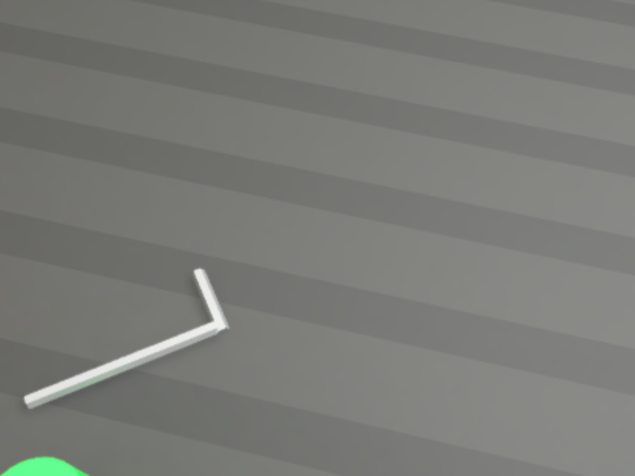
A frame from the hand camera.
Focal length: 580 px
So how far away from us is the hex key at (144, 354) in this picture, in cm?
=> 20.3
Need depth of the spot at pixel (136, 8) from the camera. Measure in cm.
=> 30.8
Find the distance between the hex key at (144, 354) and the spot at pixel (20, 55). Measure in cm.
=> 17.2
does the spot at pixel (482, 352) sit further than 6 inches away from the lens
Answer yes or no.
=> Yes
